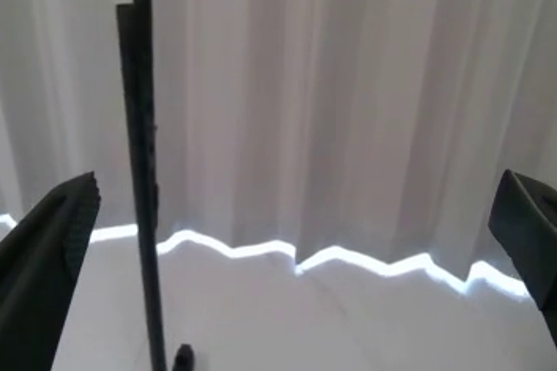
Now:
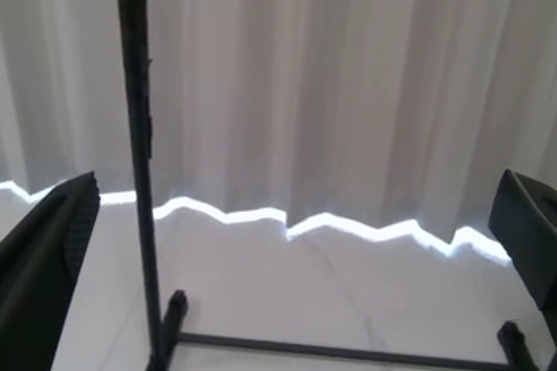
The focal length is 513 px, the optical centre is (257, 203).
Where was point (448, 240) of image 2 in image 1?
[464, 277]
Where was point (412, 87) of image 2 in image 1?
[430, 123]
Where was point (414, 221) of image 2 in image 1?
[426, 255]
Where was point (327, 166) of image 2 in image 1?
[338, 202]
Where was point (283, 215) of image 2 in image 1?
[291, 249]
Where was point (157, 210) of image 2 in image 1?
[160, 247]
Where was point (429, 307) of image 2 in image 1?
[449, 357]
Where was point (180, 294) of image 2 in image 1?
[186, 349]
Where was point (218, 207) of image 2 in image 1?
[224, 242]
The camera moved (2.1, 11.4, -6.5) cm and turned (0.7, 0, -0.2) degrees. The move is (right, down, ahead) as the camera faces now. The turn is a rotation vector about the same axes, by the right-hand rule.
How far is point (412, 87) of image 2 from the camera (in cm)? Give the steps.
Same point in image 1: (430, 123)
Lens distortion: small
Without the rotation = (430, 123) rotated by (-0.7, 0, 0.2) degrees = (430, 130)
Shift in y = 130 − 87 = 43 px
Pixels from centre = 130 − 203 = -73 px
Depth = (focal length × move down − pixels from centre × move ahead) / shift = (513 × 11.4 − (-73) × (-6.5)) / 43 = (5848.2 − 474.5) / 43 = 5373.7 / 43 = 125.0 cm
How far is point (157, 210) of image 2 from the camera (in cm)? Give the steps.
Same point in image 1: (160, 247)
Lens distortion: small
Without the rotation = (160, 247) rotated by (-0.7, 0, 0.2) degrees = (160, 253)
Shift in y = 253 − 210 = 43 px
Pixels from centre = 253 − 203 = 50 px
Depth = (focal length × move down − pixels from centre × move ahead) / shift = (513 × 11.4 − 50 × (-6.5)) / 43 = (5848.2 − (-325)) / 43 = 6173.2 / 43 = 143.6 cm
